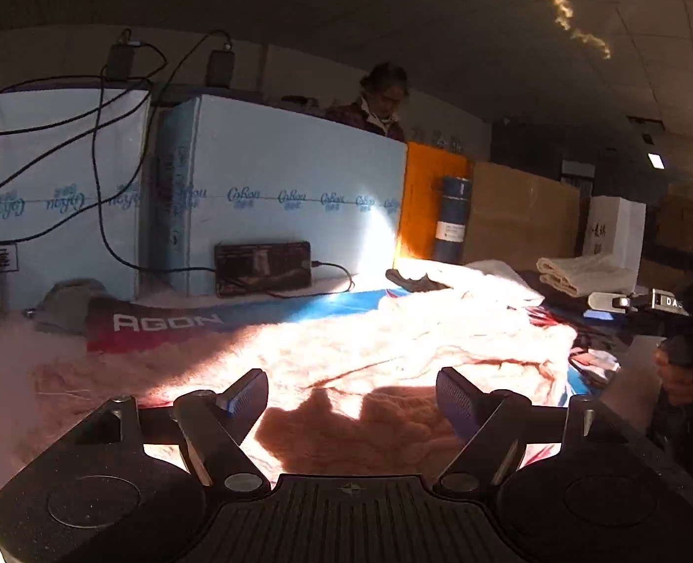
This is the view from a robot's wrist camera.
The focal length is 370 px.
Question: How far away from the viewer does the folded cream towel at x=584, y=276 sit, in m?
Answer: About 0.596 meters from the camera.

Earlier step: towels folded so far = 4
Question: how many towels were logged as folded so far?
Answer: 4 towels

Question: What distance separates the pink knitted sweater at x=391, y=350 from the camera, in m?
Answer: Its depth is about 0.333 meters.

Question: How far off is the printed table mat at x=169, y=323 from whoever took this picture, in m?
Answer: Close to 0.377 meters.

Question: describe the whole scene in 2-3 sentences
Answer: A black gripper faces a table where a fluffy pink cloth lies in strong sunlight on a printed mat. Behind it are pale blue panels, an orange panel, a brown cardboard-coloured panel and a dark device with a cable plugged in. A person is visible beyond the panels, and a hand shows at the right edge.

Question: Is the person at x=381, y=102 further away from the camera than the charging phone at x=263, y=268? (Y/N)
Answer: Y

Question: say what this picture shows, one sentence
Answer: A gripper camera view of a sunlit table with fluffy pink fabric on it, with pale blue panels and a person behind.

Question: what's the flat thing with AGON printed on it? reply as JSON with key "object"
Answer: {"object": "printed mat"}

